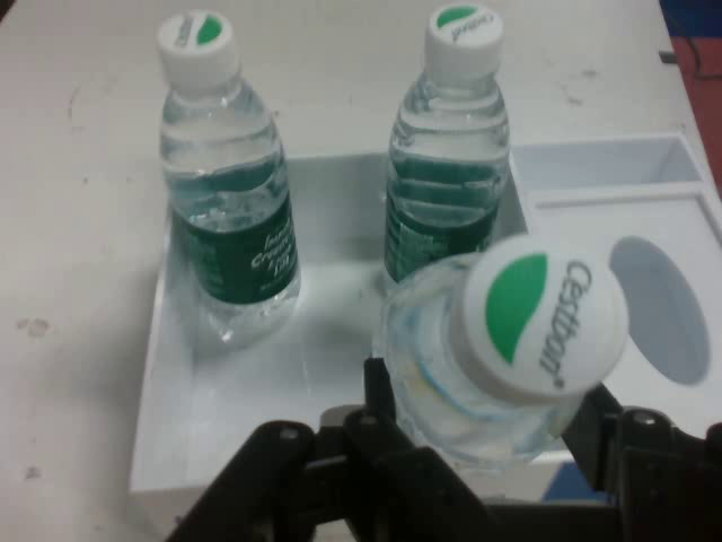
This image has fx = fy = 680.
<question>What's the as-the-crow-flies distance from point <275, 108> to point <514, 191> in centimeters?</question>
<answer>around 24.2 centimeters</answer>
<question>What's nearer the camera in this picture, point <275, 108> or point <514, 191>?</question>
<answer>point <514, 191></answer>
<question>Estimate depth: point <336, 133>. Give it in centimeters.</question>
<answer>around 52.7 centimeters</answer>
<question>How far back from the lens is point <378, 218> in centimeters?</question>
<answer>around 43.9 centimeters</answer>
<question>Say how far point <535, 143> is from point <205, 470>. Give it in centimeters.</question>
<answer>around 26.0 centimeters</answer>
